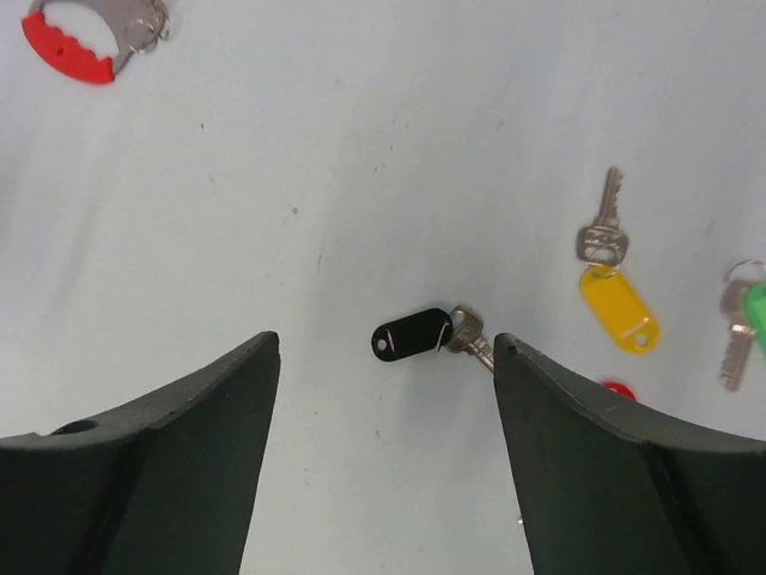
Of left or right, which half of the picture lacks the yellow key at column 611, row 296?
1: right
2: left
-> 2
Does the yellow key at column 611, row 296 come before or after the image centre in a right-to-left scan?
1: before
2: after
-> 1
